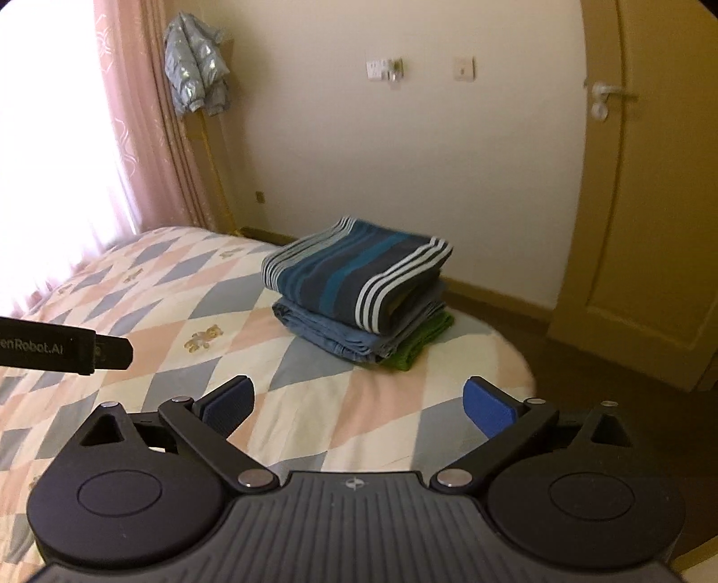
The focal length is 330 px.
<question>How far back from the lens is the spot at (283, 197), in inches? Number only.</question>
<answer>78.9</answer>
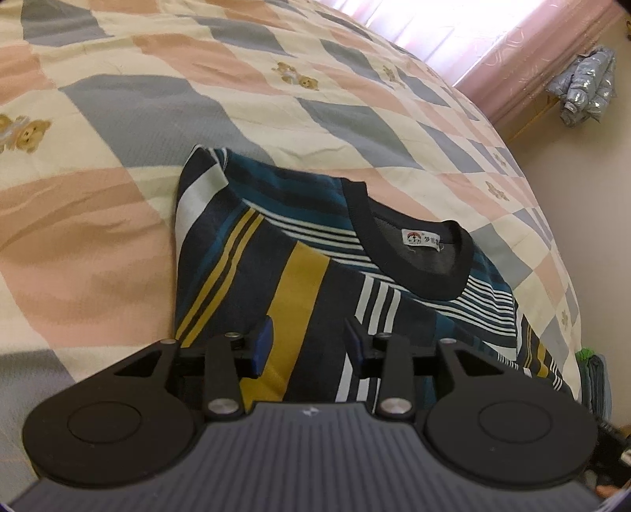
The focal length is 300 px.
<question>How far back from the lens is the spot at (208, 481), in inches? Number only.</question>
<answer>1.5</answer>
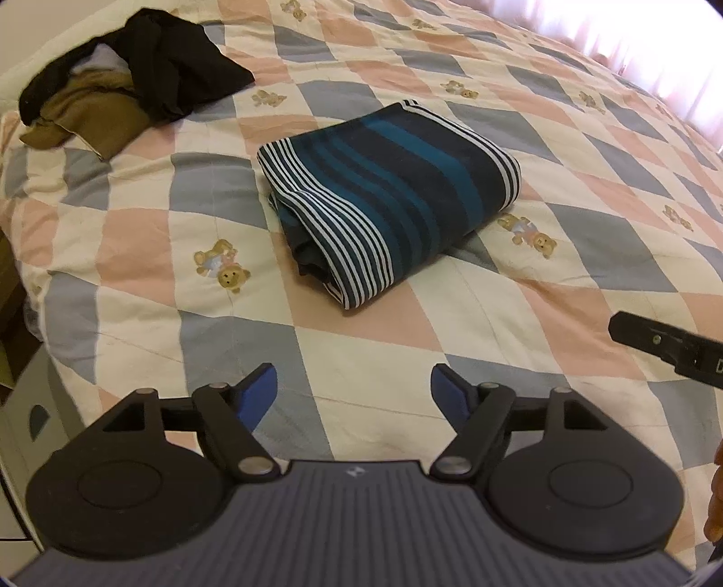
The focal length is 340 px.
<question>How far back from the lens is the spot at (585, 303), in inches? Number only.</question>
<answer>13.1</answer>
